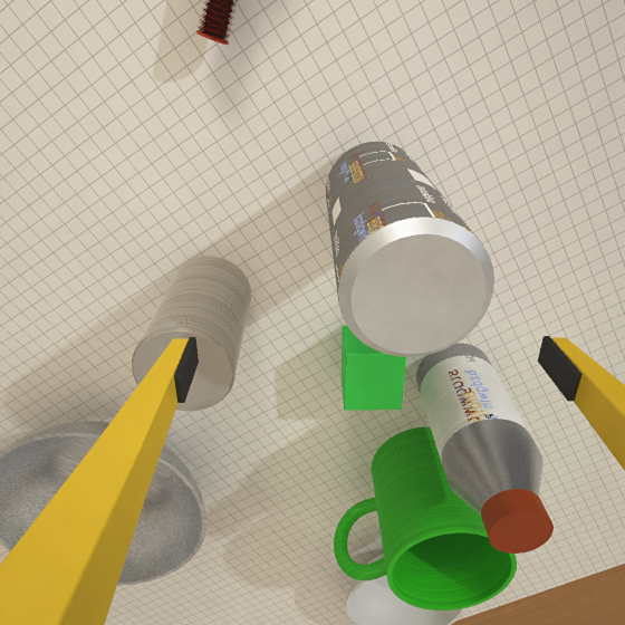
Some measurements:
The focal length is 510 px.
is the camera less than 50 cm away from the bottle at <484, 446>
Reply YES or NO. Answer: YES
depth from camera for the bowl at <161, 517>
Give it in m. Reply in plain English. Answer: The estimated depth of the bowl at <161, 517> from the camera is 0.398 m.
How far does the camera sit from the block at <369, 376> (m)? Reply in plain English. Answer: From the viewpoint of this photo, the block at <369, 376> is 0.309 m away.
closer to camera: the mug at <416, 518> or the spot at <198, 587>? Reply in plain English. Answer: For the mug at <416, 518> versus the spot at <198, 587>, closer to the camera is the mug at <416, 518>.
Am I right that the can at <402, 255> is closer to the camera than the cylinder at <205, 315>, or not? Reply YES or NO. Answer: YES
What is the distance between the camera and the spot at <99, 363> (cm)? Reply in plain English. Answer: The camera is separated from the spot at <99, 363> by 34.3 cm.
